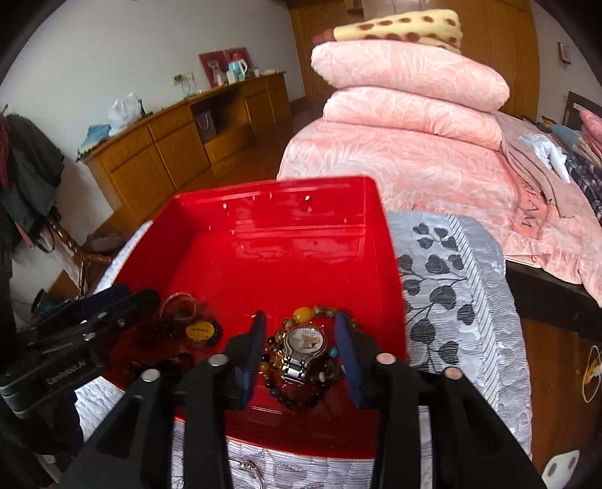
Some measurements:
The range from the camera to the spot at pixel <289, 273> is 0.236 meters.
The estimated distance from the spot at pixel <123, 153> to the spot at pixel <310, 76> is 3.303 meters.
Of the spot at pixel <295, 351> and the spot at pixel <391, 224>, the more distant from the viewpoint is the spot at pixel <391, 224>.
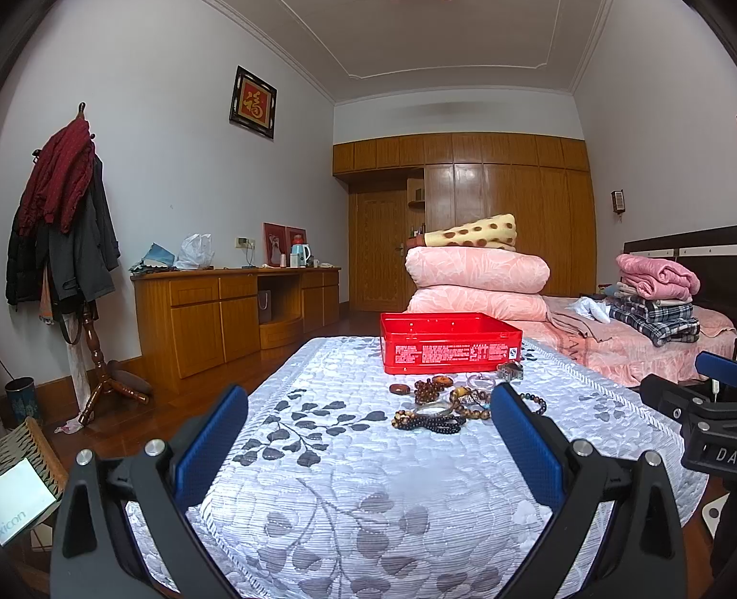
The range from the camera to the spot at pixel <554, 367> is 0.457 meters.
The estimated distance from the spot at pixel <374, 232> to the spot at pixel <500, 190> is 2.009 meters.
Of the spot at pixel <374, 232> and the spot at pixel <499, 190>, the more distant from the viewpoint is the spot at pixel <374, 232>.
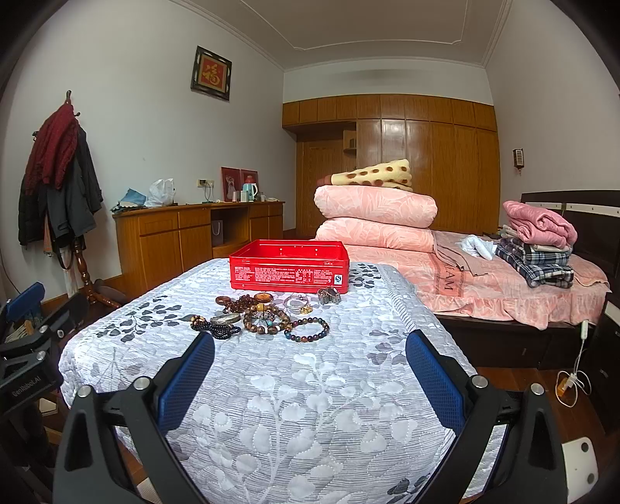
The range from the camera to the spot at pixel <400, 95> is 2.901 meters.
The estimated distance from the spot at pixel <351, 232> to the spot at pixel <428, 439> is 1.128 meters.
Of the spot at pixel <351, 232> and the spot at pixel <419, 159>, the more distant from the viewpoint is the spot at pixel <419, 159>.
